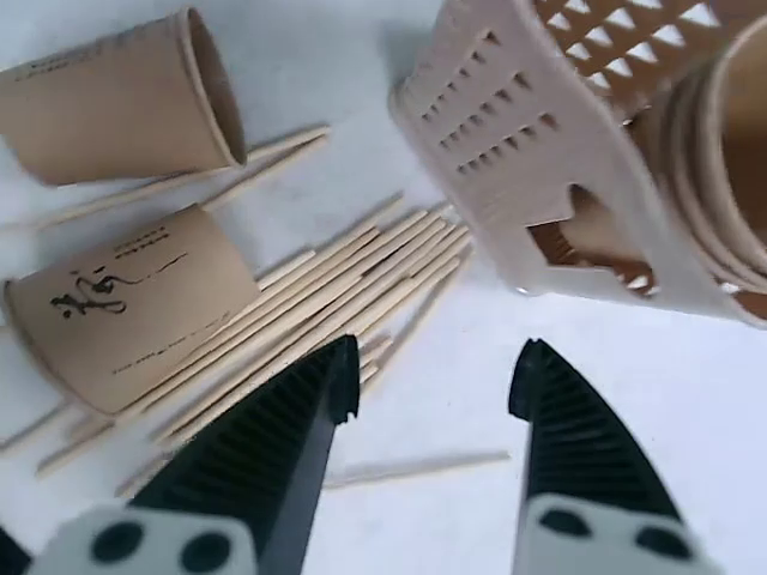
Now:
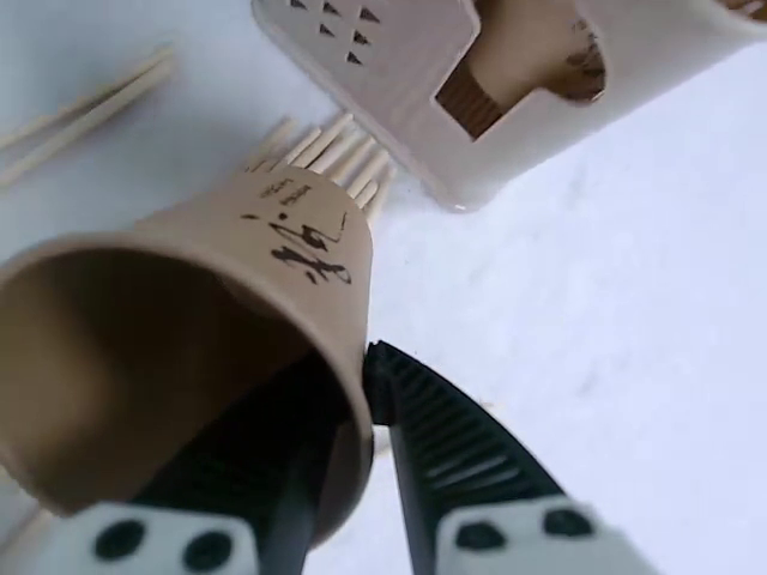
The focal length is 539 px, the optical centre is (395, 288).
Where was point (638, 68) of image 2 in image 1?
[679, 295]
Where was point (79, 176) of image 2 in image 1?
[234, 218]
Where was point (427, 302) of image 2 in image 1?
[479, 363]
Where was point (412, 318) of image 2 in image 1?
[465, 373]
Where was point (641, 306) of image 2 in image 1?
[657, 398]
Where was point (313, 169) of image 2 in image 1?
[412, 241]
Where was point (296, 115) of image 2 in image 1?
[407, 194]
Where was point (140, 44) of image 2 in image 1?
[297, 116]
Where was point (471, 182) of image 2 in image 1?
[538, 283]
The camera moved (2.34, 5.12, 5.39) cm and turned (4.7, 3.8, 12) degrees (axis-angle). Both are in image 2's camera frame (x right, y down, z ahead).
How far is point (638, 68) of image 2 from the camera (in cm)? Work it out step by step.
Same point in image 1: (679, 295)
Lens distortion: small
Corrected for the turn = (679, 295) rotated by (-4.7, -3.8, -12) degrees = (635, 284)
Parallax in y = 284 - 68 = 216 px
Pixels from centre = 284 - 288 = -4 px
Depth = (focal length * move down - pixels from centre * move ahead) / parallax = (539 * 5.12 - (-4) * 5.39) / 216 = (2759.68 - (-21.56)) / 216 = 2781.24 / 216 = 12.9 cm
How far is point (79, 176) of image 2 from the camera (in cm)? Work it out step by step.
Same point in image 1: (234, 218)
Lens distortion: small
Corrected for the turn = (234, 218) rotated by (-4.7, -3.8, -12) degrees = (189, 301)
Parallax in y = 301 - 176 = 125 px
Pixels from centre = 301 - 288 = 13 px
Depth = (focal length * move down - pixels from centre * move ahead) / parallax = (539 * 5.12 - 13 * 5.39) / 125 = (2759.68 - 70.07) / 125 = 2689.61 / 125 = 21.5 cm
